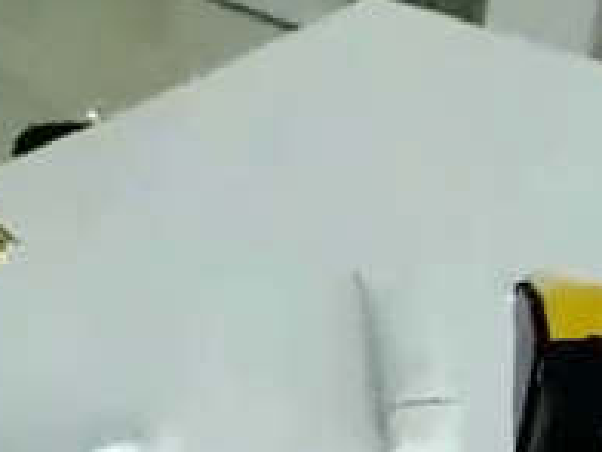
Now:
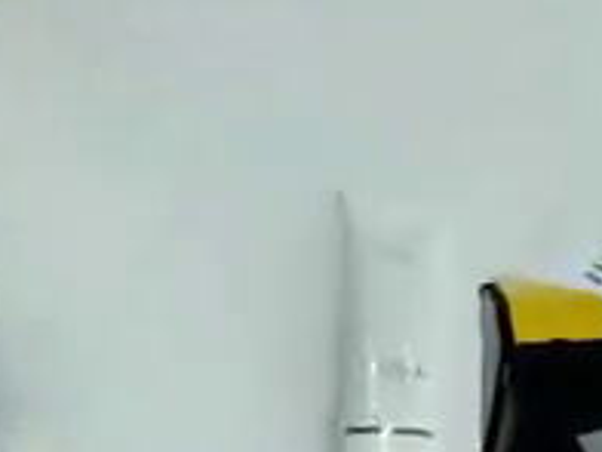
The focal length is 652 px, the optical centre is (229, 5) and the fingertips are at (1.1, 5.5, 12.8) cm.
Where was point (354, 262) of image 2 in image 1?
[376, 317]
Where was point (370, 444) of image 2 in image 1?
[414, 413]
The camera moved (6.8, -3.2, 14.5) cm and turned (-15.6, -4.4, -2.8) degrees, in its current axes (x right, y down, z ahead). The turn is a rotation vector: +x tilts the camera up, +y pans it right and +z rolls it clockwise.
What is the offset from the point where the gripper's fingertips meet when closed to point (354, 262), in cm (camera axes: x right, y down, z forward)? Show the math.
In image 1: (376, 317)
Lens distortion: too large to triangulate
Depth by eye ≈ 33.5 cm
Right of the camera ≈ 6.9 cm
Down from the camera ≈ 14.2 cm
From the fingertips = (right, down, depth) − fingertips = (6.9, 14.2, 33.5) − (1.1, 5.5, 12.8) = (5.8, 8.7, 20.7) cm
Between the fingers? no
